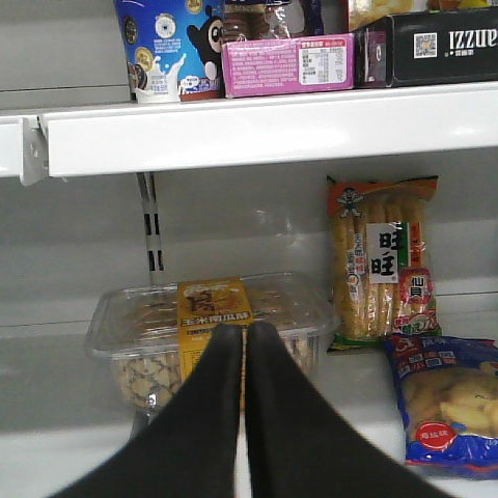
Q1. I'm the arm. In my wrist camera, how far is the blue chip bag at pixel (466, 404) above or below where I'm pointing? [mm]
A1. down: 219

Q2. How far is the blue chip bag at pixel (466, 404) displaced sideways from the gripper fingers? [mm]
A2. right: 191

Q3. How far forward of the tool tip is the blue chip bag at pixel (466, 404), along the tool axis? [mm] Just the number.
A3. 254

